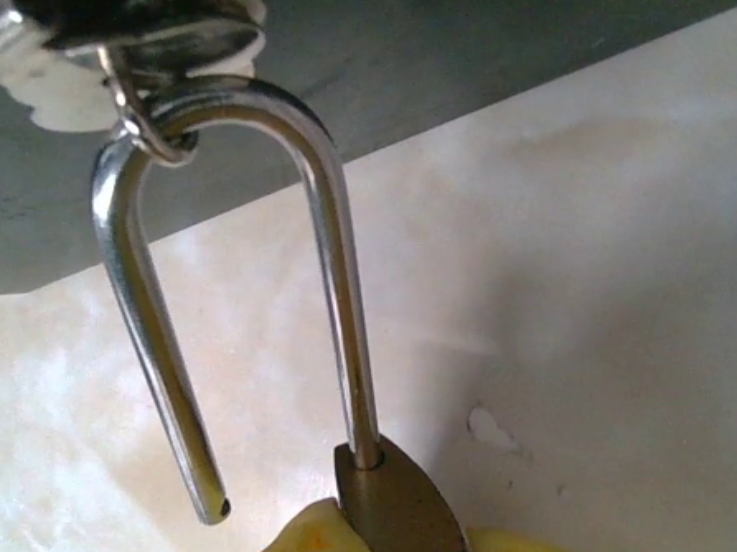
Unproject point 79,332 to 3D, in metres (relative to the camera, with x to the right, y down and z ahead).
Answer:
(-0.066, 0.013, 0.152)

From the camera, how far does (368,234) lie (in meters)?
0.112

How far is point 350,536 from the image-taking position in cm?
8.3

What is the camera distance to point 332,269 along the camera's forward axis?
7.9 centimetres

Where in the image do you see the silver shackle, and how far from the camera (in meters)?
(345,292), 0.081 meters

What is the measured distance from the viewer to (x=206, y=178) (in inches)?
4.19

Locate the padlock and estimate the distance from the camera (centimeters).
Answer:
(394,496), 8.6 centimeters

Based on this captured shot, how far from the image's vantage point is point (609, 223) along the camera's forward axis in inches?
3.63

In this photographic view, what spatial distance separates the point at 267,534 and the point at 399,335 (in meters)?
0.051

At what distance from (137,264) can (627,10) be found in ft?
0.207

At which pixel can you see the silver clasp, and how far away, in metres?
(188, 27), 0.055 metres

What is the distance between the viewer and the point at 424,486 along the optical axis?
88mm

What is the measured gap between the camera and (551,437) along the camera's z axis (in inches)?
3.84

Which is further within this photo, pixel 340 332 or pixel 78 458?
pixel 78 458

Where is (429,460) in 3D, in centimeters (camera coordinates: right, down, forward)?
(1.0, 3.1, 10.8)

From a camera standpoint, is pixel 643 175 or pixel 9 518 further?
pixel 9 518

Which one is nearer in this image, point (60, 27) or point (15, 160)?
point (60, 27)

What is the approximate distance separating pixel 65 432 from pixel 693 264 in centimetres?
14.3

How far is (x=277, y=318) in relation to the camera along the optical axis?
0.404 ft

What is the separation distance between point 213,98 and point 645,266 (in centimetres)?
6.2
